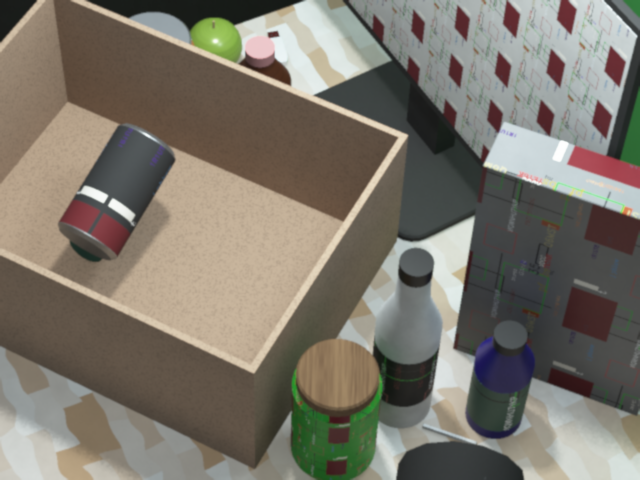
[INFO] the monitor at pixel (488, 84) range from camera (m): 1.6
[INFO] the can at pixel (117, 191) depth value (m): 1.6
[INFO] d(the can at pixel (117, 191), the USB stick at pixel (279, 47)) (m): 0.3
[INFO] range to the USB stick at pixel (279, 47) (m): 1.9
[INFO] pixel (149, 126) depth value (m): 1.8
